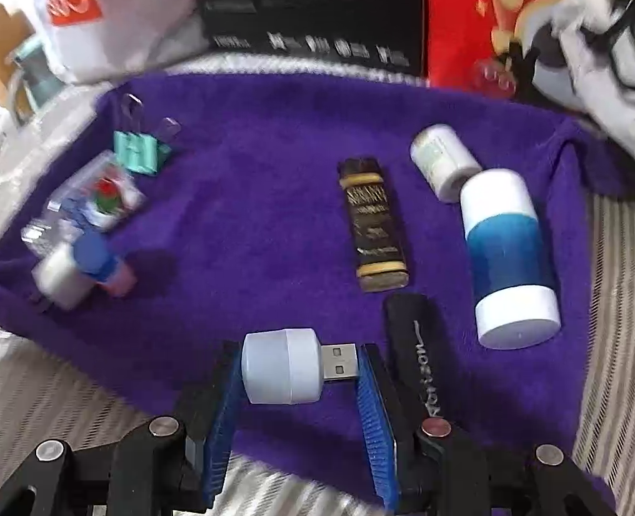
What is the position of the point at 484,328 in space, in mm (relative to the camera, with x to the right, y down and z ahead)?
(65, 27, 137)

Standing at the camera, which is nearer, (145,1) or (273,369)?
(273,369)

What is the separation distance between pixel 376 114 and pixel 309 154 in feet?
0.159

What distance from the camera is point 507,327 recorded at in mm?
131

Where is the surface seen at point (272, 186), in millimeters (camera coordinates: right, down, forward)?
(-26, -42, 220)

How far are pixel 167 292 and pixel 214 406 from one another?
0.119 m

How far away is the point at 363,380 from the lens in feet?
0.340

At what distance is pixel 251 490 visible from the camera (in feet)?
0.455

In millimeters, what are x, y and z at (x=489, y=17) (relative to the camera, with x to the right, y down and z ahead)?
(108, -147, 186)

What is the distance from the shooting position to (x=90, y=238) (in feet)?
0.574

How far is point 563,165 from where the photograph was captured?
168mm

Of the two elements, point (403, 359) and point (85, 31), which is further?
point (85, 31)

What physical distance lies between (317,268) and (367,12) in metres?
0.198

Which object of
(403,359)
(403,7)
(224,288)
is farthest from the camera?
(403,7)

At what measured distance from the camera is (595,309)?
0.159 metres

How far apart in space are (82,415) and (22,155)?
1.043 feet

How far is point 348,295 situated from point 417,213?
0.059 m

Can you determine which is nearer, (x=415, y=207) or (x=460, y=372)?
(x=460, y=372)

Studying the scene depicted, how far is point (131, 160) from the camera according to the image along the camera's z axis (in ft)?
0.803

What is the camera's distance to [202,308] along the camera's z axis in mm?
184

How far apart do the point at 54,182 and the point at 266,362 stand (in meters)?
0.227

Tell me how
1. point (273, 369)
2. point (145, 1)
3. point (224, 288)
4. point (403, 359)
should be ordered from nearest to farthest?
1. point (273, 369)
2. point (403, 359)
3. point (224, 288)
4. point (145, 1)

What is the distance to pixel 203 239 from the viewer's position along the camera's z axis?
8.15 inches
